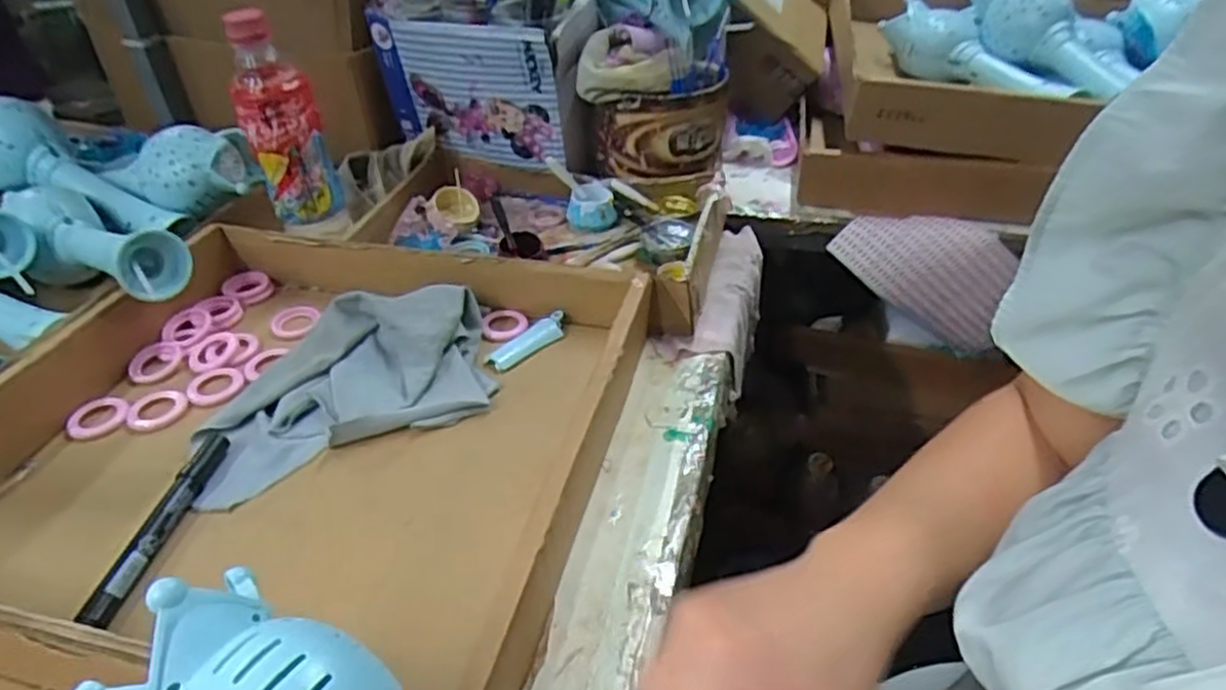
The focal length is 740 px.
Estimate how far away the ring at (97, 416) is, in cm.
50.0
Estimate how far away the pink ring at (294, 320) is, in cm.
58.1
